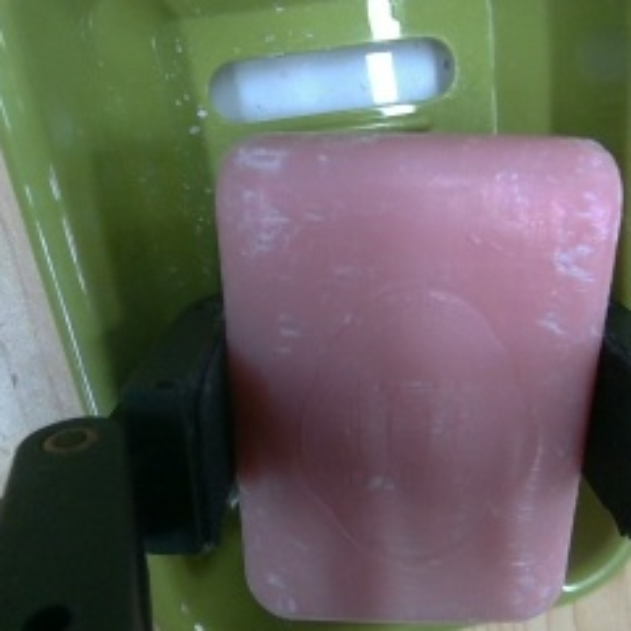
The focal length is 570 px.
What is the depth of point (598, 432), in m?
0.075
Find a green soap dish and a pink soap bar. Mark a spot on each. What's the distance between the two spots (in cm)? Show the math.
Green soap dish: pixel (98, 69), depth ≈ 8.5 cm
Pink soap bar: pixel (419, 245), depth ≈ 6.3 cm
Offset in the image plane ≈ 5.4 cm
Depth offset = 8.5 - 6.3 = 2.2 cm
Distance = √(offset in the image plane² + depth offset²) = √(5.4² + 2.2²) = 5.8 cm
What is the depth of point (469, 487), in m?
0.072
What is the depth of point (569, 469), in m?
0.073
